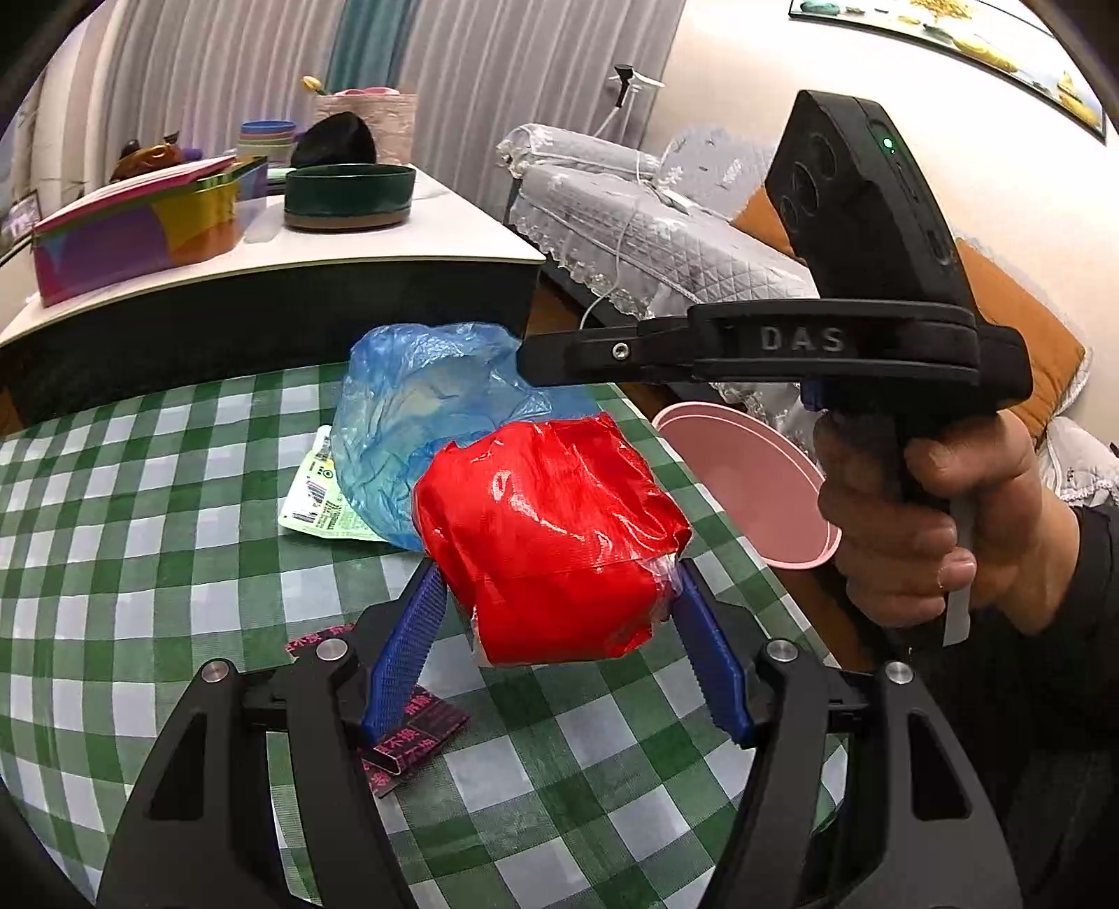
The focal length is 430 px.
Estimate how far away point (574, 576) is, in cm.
10.0
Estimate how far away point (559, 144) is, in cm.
139.7
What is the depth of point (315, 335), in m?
0.310
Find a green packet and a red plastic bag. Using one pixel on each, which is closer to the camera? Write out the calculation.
Green packet: pixel (316, 509), depth ≈ 22.3 cm
Red plastic bag: pixel (550, 528), depth ≈ 10.4 cm
Comparison: 10.4 < 22.3
Closer to the camera: red plastic bag
